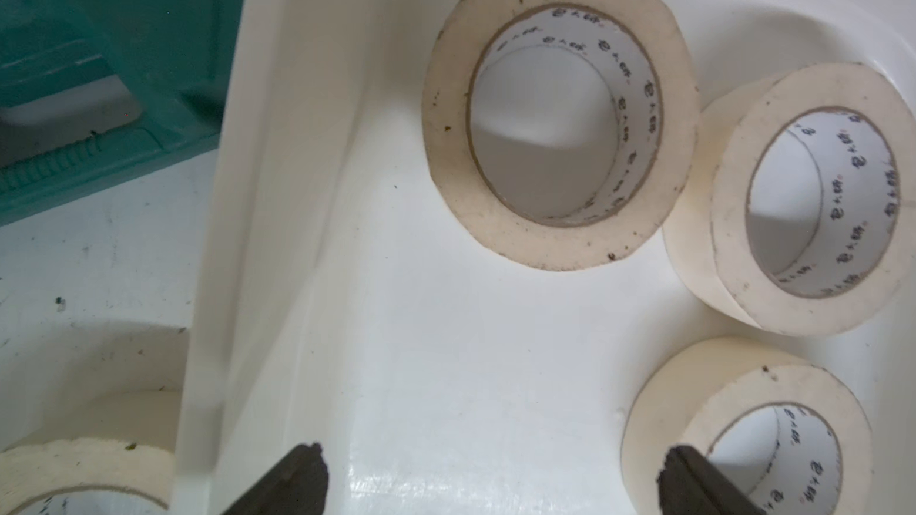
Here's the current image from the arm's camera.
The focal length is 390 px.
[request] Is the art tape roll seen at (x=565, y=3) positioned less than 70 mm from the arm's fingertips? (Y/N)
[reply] N
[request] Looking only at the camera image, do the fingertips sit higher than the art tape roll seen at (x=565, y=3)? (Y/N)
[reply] N
